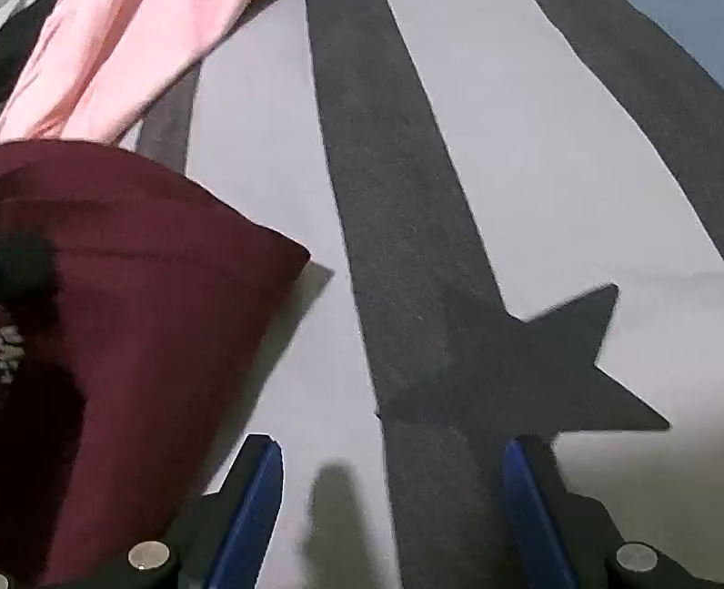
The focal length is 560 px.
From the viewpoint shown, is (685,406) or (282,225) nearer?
(685,406)

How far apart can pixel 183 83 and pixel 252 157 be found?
3.86 inches

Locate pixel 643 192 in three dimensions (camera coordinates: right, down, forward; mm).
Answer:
(82, -30, 147)

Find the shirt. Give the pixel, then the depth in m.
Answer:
(98, 328), 0.145 m

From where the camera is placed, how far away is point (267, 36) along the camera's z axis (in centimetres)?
26.2

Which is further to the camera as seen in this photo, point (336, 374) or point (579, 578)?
point (336, 374)

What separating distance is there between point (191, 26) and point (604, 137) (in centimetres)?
23.0

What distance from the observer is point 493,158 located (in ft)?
0.567

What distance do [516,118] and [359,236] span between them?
6.7 centimetres

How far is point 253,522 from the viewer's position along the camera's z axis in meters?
0.095

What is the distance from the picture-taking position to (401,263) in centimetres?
16.5

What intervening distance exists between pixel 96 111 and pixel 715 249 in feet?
0.991

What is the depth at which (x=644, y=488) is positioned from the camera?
0.110 m

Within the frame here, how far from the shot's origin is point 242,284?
0.156 meters

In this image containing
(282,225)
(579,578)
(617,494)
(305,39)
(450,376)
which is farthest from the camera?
(305,39)

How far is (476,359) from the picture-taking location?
141mm

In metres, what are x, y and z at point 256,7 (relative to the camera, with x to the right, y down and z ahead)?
(-0.061, -0.162, 0.285)

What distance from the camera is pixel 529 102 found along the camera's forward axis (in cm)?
18.0

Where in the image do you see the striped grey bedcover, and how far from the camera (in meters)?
(571,180), 0.158 meters
